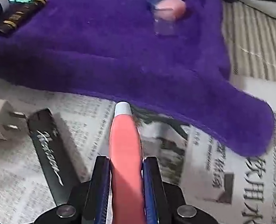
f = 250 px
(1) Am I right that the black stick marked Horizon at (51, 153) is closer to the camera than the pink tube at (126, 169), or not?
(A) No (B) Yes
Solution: (A)
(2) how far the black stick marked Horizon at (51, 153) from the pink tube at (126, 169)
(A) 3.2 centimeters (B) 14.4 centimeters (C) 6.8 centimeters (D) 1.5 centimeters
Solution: (C)
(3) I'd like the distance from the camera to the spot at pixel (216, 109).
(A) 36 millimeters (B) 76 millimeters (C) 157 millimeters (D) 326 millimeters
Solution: (C)
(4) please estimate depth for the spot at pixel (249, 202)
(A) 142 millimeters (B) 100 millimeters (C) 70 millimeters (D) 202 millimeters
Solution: (A)
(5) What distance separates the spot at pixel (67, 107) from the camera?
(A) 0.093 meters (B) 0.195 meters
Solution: (B)
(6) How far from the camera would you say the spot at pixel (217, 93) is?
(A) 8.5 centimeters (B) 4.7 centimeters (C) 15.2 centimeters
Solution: (C)
